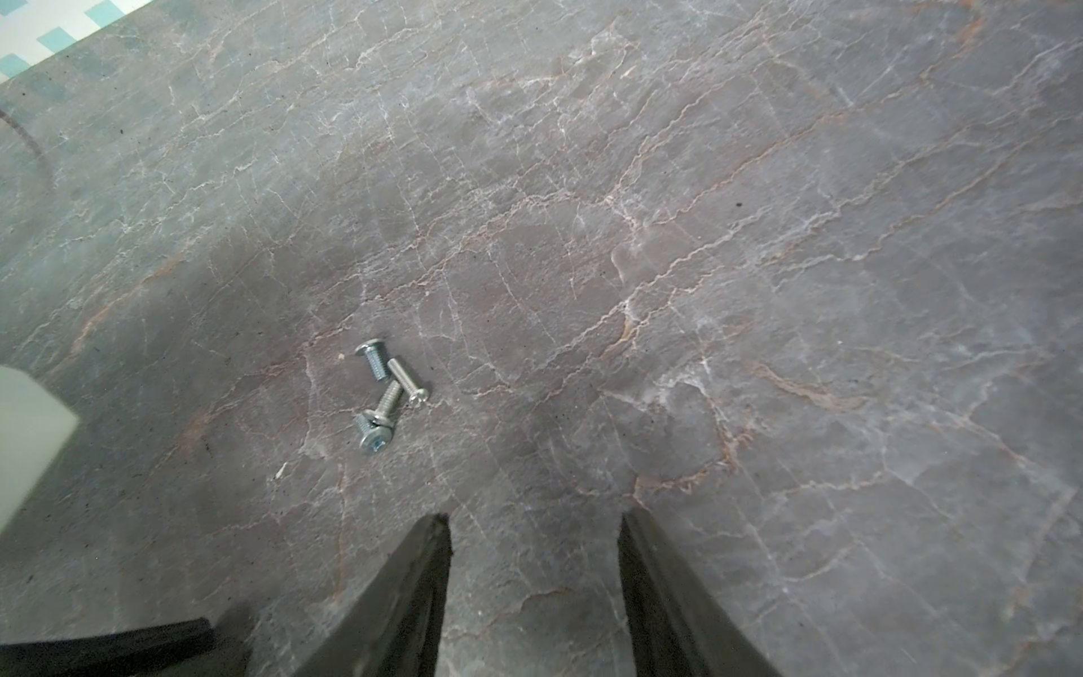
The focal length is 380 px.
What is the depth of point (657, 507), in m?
0.118
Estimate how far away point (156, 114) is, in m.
0.270
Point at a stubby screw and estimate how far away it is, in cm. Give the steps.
Position in the image: (404, 377)
Opposite edges: (395, 357), (422, 403)
Size in the image = √((422 − 395)² + (403 − 357)²) = 53 px
Actual size ≈ 2.2 cm
Depth = focal length × actual size ÷ size in the image = 380 × 2.2 ÷ 53 = 15.8 cm
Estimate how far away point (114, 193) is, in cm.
25.1
